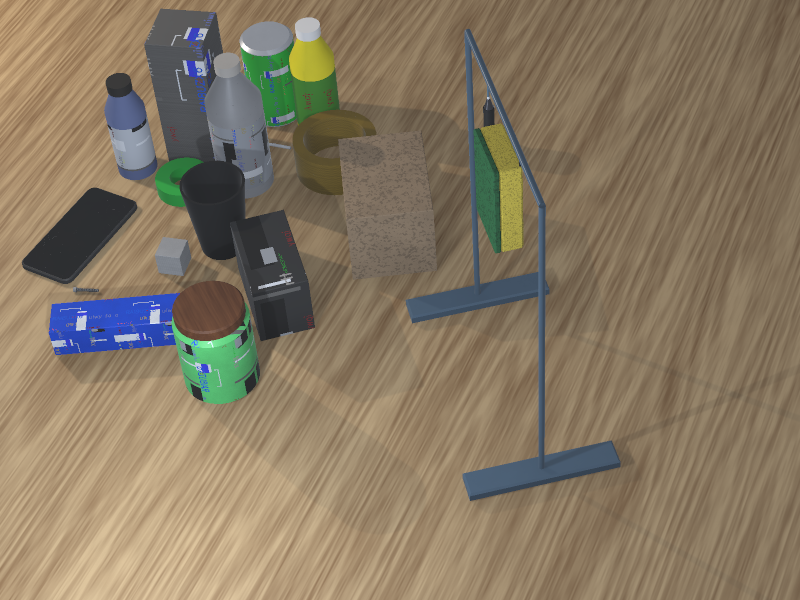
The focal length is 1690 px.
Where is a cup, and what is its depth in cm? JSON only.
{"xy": [214, 205], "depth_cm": 190.4}
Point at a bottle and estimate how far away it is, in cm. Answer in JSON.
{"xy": [129, 129], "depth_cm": 202.8}
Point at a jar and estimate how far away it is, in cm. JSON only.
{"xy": [215, 342], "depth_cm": 175.8}
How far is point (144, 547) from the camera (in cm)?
170.9
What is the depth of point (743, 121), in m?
2.095
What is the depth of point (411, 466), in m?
1.759
